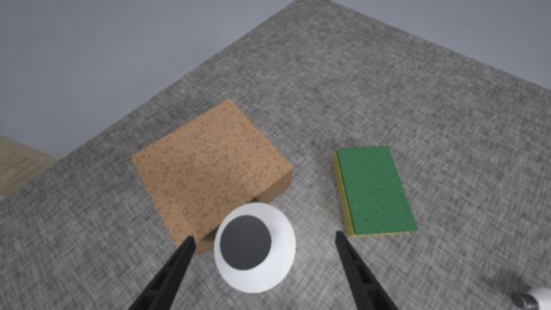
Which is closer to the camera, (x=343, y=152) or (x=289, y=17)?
(x=343, y=152)

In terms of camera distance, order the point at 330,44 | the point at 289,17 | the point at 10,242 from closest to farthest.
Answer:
the point at 10,242
the point at 330,44
the point at 289,17

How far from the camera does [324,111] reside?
33.9 centimetres

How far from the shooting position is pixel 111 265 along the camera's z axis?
0.244m

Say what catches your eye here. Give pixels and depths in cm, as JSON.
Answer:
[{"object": "bottle", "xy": [254, 246], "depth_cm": 11.3}, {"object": "bulb", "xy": [533, 299], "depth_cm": 20.0}, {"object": "sponge", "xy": [372, 192], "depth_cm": 24.4}, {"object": "box", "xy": [210, 173], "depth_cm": 22.0}]

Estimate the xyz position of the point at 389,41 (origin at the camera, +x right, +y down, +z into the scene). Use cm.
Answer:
(24.3, -24.1, 41.5)

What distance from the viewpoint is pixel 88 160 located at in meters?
0.311

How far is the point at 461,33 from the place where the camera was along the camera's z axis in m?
1.797

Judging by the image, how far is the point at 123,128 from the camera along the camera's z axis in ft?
1.102

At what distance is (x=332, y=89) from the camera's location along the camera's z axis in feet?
1.184

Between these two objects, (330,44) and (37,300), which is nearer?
(37,300)

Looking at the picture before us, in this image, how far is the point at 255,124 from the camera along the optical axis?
331 mm

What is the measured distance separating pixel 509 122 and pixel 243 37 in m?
0.514

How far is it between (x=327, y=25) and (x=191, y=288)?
0.549 meters

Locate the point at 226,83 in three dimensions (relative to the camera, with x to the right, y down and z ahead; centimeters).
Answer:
(-9.4, -13.7, 37.5)

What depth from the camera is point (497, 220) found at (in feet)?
0.830

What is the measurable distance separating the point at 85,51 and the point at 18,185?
1377 millimetres

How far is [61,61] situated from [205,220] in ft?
8.709
